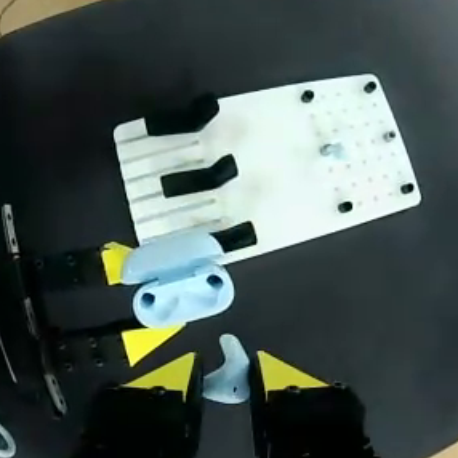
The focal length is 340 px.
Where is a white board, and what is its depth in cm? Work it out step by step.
Pixel: (292, 188)
Endpoints: (247, 93), (286, 246)
Span in the image = sqrt((286 - 247)^2 + (246 - 93)^2) = 158 px
True span: about 15.7 cm
Depth = focal length * true span / span in the image = 340 * 15.7 / 158 = 33.8 cm
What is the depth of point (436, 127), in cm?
35.1
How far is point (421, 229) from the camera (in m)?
0.339
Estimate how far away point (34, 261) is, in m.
0.161
